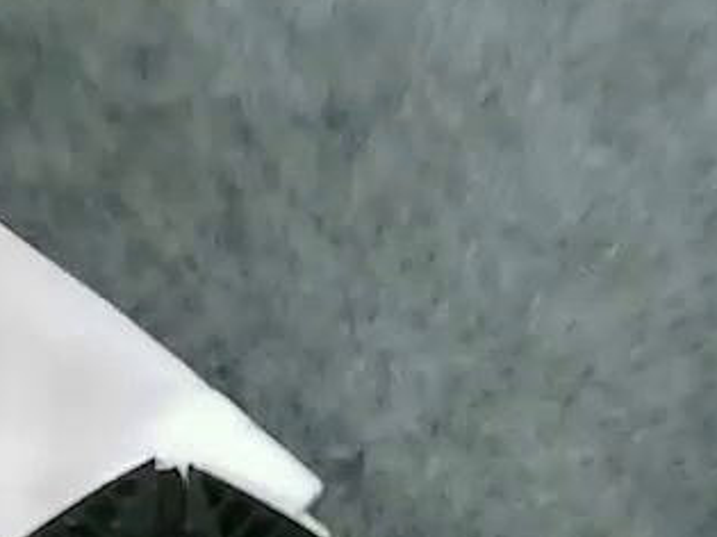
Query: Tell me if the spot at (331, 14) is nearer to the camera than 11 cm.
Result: no
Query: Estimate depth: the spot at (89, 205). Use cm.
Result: 15.0 cm
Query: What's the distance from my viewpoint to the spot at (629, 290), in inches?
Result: 6.5 in
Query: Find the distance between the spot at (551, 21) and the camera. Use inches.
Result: 6.6 in
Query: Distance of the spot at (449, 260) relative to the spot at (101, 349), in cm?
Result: 5.4 cm
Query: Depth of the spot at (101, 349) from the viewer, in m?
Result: 0.143 m
